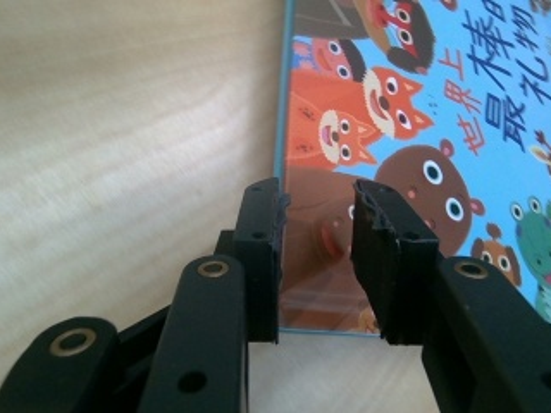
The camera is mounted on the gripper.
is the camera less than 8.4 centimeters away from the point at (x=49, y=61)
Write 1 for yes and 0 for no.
0
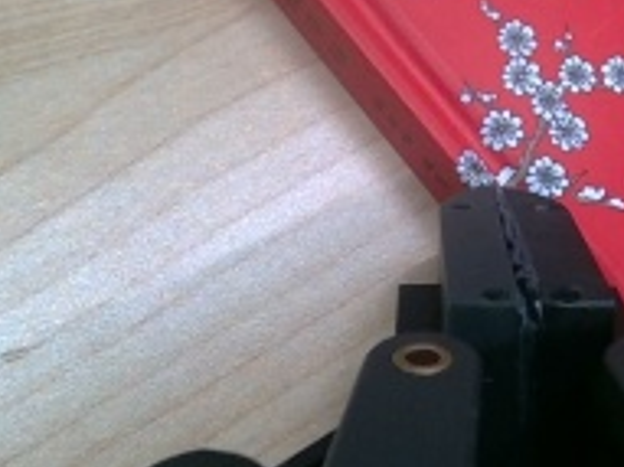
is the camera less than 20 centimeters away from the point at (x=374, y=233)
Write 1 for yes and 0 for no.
1
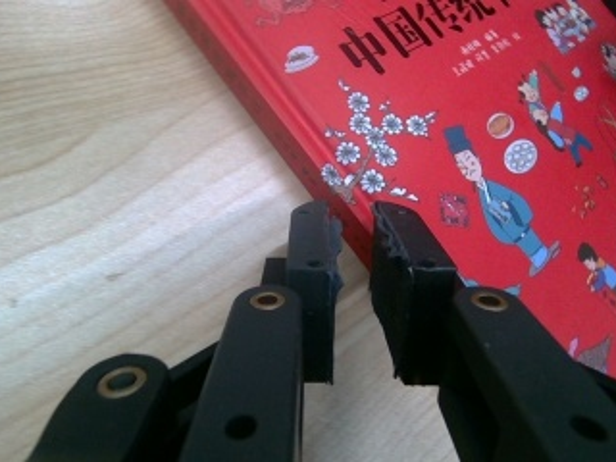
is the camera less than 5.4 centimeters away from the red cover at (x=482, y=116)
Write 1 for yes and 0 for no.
0
